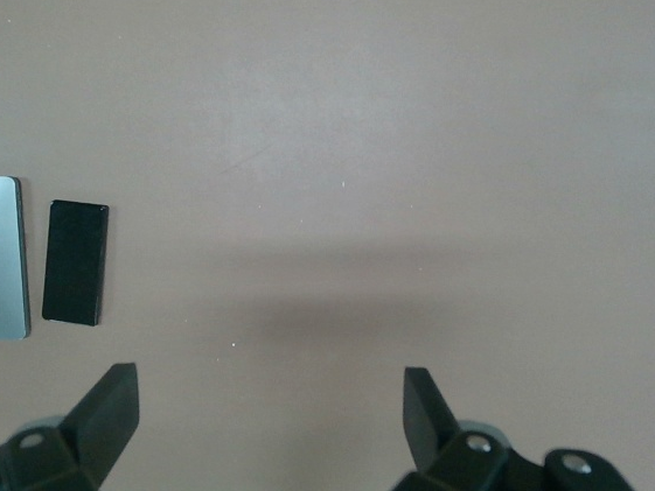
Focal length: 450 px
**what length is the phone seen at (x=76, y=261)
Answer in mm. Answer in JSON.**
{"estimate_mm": 154}

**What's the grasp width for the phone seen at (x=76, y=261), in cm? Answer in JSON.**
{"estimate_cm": 7.3}

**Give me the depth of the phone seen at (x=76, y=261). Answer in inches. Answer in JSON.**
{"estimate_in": 22.4}

